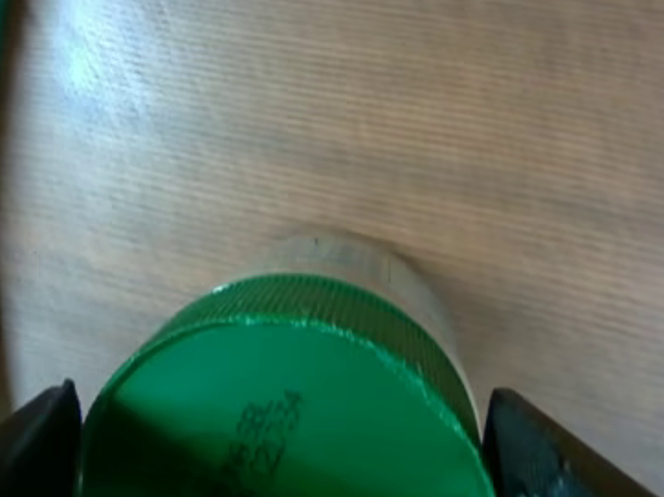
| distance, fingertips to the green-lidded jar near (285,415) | 0.014 m |
